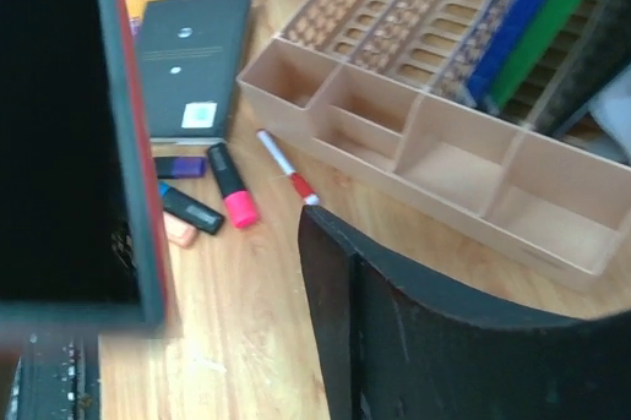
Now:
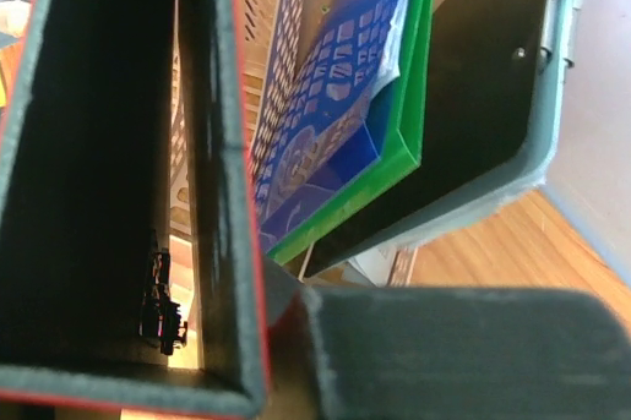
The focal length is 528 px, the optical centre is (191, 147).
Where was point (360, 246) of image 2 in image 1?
[612, 68]
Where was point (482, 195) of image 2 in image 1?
out of view
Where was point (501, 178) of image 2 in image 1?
out of view
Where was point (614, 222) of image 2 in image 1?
out of view
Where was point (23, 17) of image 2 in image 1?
out of view
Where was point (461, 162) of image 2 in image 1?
out of view
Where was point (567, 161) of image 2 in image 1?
out of view
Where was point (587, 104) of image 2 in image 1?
out of view
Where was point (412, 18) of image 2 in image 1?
out of view
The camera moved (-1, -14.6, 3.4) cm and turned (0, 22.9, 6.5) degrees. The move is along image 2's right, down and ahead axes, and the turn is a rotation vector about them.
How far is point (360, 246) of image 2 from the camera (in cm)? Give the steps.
Match in image 1: (612, 68)
Lens distortion: small
Without the rotation = (612, 68) rotated by (0, -22.9, -6.5) degrees = (331, 55)
Disparity in y = 55 − 246 = -191 px
Pixels from centre = 55 − 147 = -92 px
Depth = (focal length × move down − pixels from centre × move ahead) / disparity = (528 × (-14.6) − (-92) × 3.4) / (-191) = (-7708.8 − (-312.8)) / (-191) = -7396 / (-191) = 38.7 cm
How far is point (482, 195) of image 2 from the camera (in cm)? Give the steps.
Match in image 1: out of view, so can't triangulate
Estimated depth ≈ 26.3 cm
